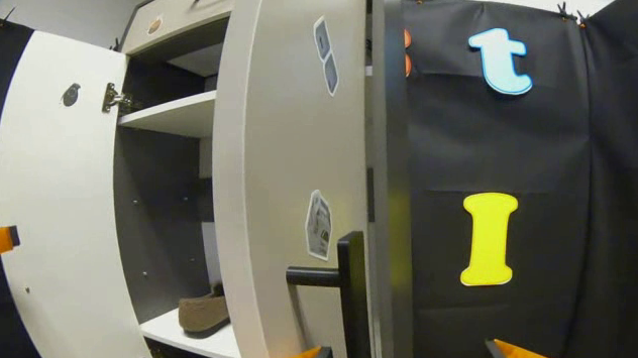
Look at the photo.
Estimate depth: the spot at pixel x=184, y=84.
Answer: about 75.4 centimeters
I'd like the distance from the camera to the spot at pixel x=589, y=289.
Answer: about 66.4 centimeters
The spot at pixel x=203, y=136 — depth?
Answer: about 78.8 centimeters
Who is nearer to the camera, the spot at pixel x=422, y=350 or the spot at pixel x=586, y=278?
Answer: the spot at pixel x=586, y=278
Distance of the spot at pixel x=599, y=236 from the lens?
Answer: about 66.0 centimeters
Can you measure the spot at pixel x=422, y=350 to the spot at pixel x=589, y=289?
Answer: about 59.0 centimeters
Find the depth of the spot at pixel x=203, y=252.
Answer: about 79.1 centimeters
